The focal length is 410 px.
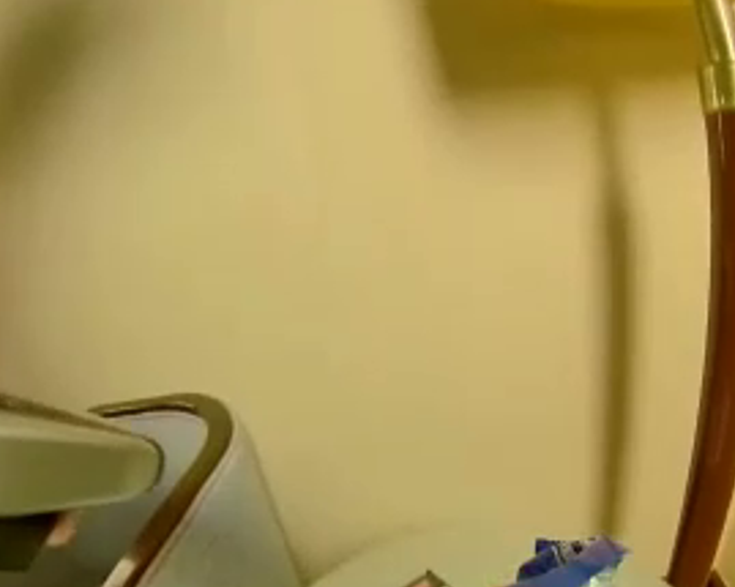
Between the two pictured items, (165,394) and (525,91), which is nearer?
(525,91)

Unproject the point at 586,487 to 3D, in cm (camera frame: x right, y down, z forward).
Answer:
(45.0, 37.0, 69.8)

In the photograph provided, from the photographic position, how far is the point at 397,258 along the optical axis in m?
0.703

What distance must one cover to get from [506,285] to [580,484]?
438mm

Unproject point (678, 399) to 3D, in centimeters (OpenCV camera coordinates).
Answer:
(59.0, 16.1, 64.0)

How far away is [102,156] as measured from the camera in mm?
766

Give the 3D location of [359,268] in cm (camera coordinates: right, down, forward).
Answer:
(-1.4, -4.1, 71.8)

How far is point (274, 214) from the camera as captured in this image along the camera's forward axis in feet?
2.389

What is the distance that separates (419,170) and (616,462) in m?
0.655

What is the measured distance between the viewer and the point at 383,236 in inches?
27.64

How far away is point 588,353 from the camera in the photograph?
0.665 meters

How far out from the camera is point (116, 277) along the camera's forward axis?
0.807 m

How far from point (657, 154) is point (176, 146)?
787mm

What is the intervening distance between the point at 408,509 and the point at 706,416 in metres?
0.609

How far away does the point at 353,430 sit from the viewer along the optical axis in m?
0.768

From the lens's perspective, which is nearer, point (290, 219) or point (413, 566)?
point (413, 566)

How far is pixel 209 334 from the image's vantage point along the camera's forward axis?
0.790 meters

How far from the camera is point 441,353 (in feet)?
2.346

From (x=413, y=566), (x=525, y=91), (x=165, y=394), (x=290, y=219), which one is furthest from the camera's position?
(x=165, y=394)

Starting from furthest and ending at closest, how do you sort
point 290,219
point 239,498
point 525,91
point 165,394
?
point 165,394
point 290,219
point 525,91
point 239,498

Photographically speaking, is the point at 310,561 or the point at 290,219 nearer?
the point at 290,219

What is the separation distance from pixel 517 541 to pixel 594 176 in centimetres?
56.4

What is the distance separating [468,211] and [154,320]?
2.031ft
